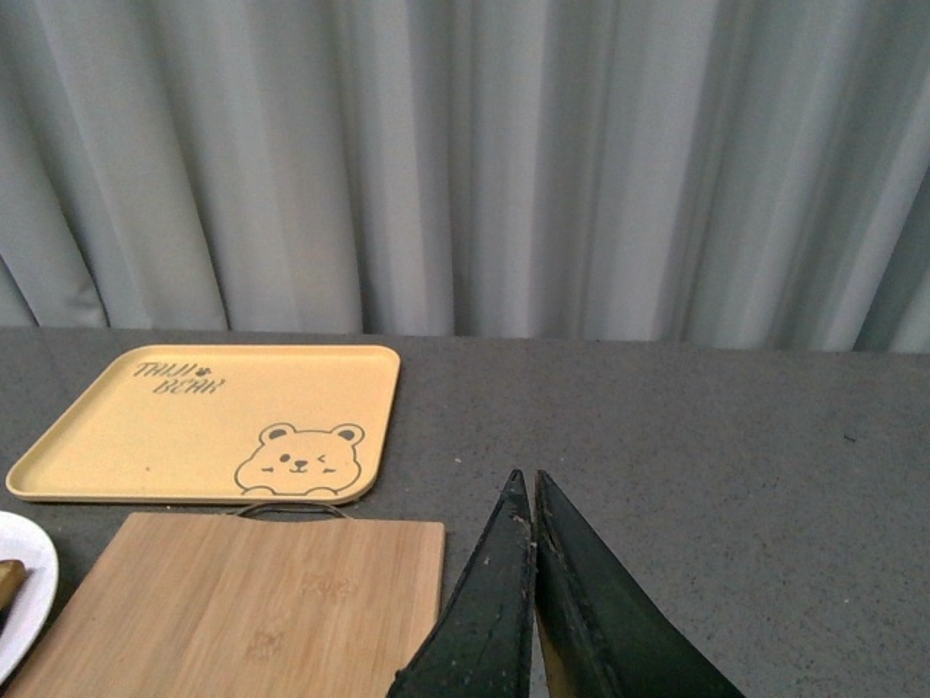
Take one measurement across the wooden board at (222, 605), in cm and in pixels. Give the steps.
Real span ≈ 23.8 cm
Opposite edges: (67, 605), (438, 605)
Apparent span = 438 − 67 = 371 px
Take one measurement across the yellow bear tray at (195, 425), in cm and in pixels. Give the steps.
Real span ≈ 30.9 cm
Opposite edges: (56, 422), (387, 425)
Apparent span = √((387 − 56)² + (425 − 422)²) = 331 px
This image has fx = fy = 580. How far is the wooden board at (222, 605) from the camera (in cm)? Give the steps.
Depth = focal length × real span / apparent span = 580 × 23.8 / 371 = 37.2 cm
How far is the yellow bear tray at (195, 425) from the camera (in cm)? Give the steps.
Depth = focal length × real span / apparent span = 580 × 30.9 / 331 = 54.1 cm
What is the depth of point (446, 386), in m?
0.599
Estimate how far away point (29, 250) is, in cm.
62.5
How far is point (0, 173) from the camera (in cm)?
58.0
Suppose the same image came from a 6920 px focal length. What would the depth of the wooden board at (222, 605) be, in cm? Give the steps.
Depth = focal length × real span / apparent span = 6920 × 23.8 / 371 = 443.9 cm
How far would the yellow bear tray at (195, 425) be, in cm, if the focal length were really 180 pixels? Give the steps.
Depth = focal length × real span / apparent span = 180 × 30.9 / 331 = 16.8 cm
